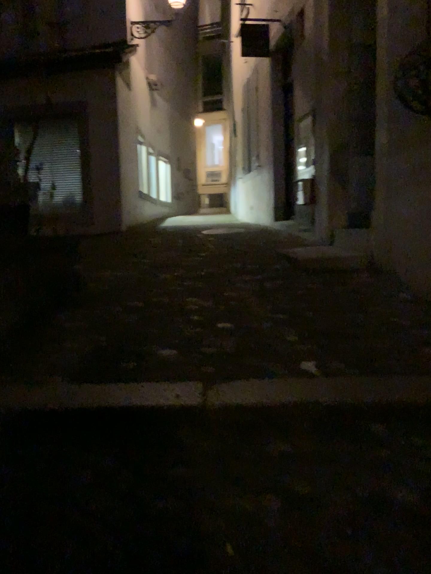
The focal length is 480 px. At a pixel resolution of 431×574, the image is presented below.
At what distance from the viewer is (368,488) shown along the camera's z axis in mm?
1638

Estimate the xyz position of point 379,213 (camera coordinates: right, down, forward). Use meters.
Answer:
(1.43, -0.59, 4.14)

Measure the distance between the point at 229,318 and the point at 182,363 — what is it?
738mm

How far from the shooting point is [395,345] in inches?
106

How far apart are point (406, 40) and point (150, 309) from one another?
280 centimetres

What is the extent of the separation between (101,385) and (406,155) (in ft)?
9.28

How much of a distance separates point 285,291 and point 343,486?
7.03 feet

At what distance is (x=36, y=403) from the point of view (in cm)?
205

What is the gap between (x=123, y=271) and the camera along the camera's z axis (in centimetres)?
426

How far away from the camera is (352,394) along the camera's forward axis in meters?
2.14

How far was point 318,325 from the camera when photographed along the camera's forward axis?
118 inches

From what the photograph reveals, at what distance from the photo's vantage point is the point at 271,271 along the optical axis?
4.31m

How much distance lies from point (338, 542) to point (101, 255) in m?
3.89

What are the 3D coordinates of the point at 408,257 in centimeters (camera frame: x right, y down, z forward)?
(148, -17, 363)

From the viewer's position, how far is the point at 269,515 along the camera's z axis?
5.00 feet

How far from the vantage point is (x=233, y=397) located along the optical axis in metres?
2.11

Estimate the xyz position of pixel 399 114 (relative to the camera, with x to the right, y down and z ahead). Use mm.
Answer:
(1431, -1288, 3691)
